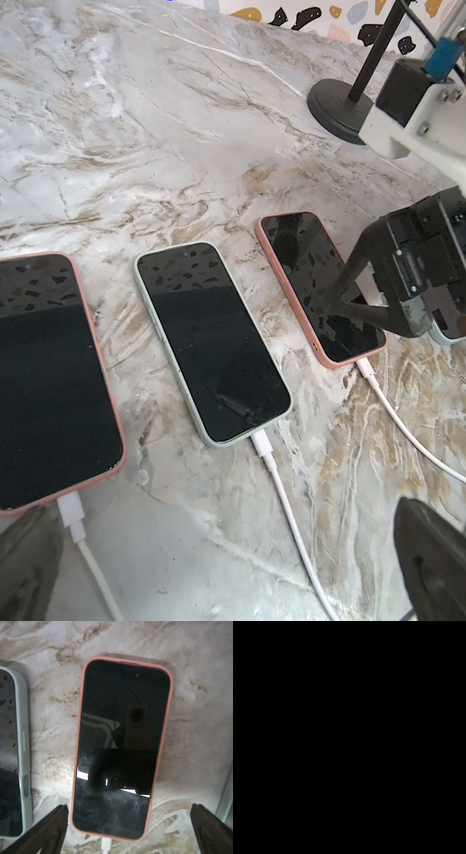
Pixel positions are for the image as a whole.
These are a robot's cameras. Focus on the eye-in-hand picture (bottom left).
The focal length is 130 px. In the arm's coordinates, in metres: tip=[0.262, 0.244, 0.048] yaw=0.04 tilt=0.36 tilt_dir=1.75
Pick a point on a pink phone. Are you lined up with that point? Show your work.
Pink phone: pixel (123, 742)
Spot straight below the gripper: (133, 794)
Gap right in the image ≈ -0.009 m
Gap up in the image ≈ 0.043 m
Image right, in the arm's axes = (cos(yaw), sin(yaw)) = (cos(0.04), sin(0.04)) = (0.999, 0.040)
Image up, in the arm's axes = (-sin(yaw), cos(yaw)) = (-0.040, 0.999)
Move = gap right · image right + gap up · image up = -0.009 · (0.999, 0.040) + 0.043 · (-0.040, 0.999) = (-0.011, 0.043) m
Goal = tip + move = (0.262, 0.244) + (-0.011, 0.043) = (0.251, 0.287) m
Length of the move = √((-0.011)² + 0.043²) = 0.044 m
Lined up (within 0.02 m)? 0.044 ≥ 0.02, so no
